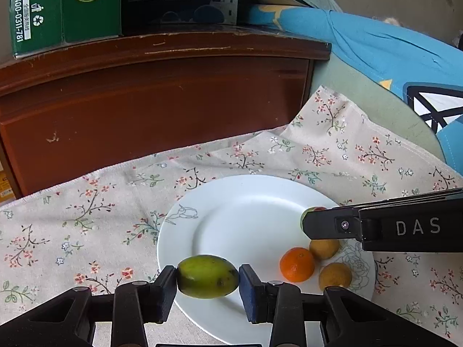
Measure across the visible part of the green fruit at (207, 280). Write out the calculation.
Actual size: about 2.5 cm
Edges: (207, 255), (208, 299)
Size in pixels = sqrt((208 - 207)^2 + (299 - 255)^2) = 44 px
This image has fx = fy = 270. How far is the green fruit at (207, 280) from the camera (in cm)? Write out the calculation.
Distance = focal length * actual size / size in pixels = 270 * 2.5 / 44 = 15.3 cm
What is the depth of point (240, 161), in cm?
36.1
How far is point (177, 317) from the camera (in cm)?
19.5
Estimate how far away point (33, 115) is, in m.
0.234
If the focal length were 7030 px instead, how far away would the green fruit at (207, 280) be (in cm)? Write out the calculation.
Distance = focal length * actual size / size in pixels = 7030 * 2.5 / 44 = 399.4 cm
